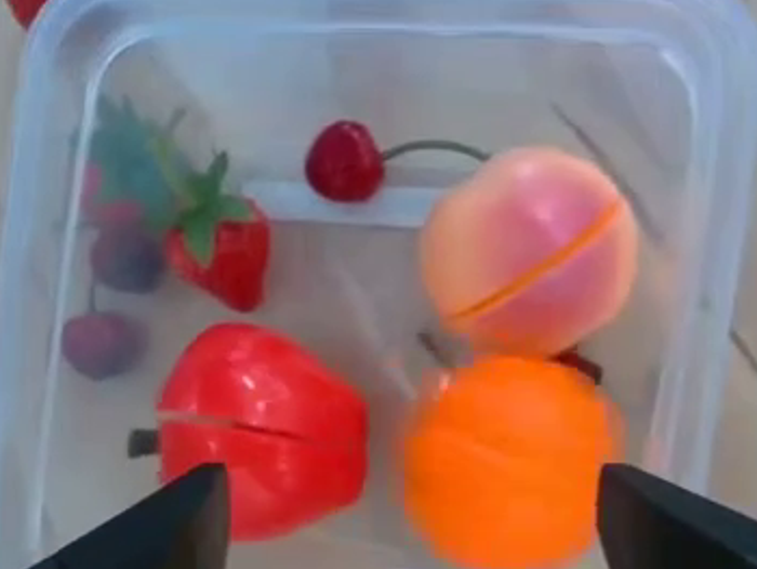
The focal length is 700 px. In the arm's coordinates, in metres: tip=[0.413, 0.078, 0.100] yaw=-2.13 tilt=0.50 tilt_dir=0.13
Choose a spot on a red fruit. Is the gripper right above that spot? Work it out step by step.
Red fruit: pixel (102, 342)
Where the gripper would land: (496, 458)
Gap right in the picture ~ -0.135 m
Gap up in the picture ~ 0.031 m
Picture right, in the arm's axes = (cos(yaw), sin(yaw)) = (cos(-2.13), sin(-2.13)) = (-0.531, -0.848)
Picture up, in the arm's axes = (-sin(yaw), cos(yaw)) = (0.848, -0.531)
Move = gap right * picture right + gap up * picture up = -0.135 * (-0.531, -0.848) + 0.031 * (0.848, -0.531) = (0.098, 0.098) m
Goal = tip + move = (0.413, 0.078) + (0.098, 0.098) = (0.511, 0.176) m
Length of the move = sqrt(0.098**2 + 0.098**2) = 0.139 m
Lined up (within 0.02 m)? 0.139 >= 0.02, so no
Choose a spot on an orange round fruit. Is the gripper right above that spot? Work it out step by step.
Orange round fruit: pixel (515, 433)
Where the gripper would land: (496, 458)
Gap right in the picture ~ 0.005 m
Gap up in the picture ~ 0.005 m
Picture right, in the arm's axes = (cos(yaw), sin(yaw)) = (cos(-2.13), sin(-2.13)) = (-0.531, -0.848)
Picture up, in the arm's axes = (-sin(yaw), cos(yaw)) = (0.848, -0.531)
Move = gap right * picture right + gap up * picture up = 0.005 * (-0.531, -0.848) + 0.005 * (0.848, -0.531) = (0.002, -0.007) m
Goal = tip + move = (0.413, 0.078) + (0.002, -0.007) = (0.415, 0.071) m
Length of the move = sqrt(0.002**2 + (-0.007)**2) = 0.007 m
Lined up (within 0.02 m)? 0.007 < 0.02, so yes
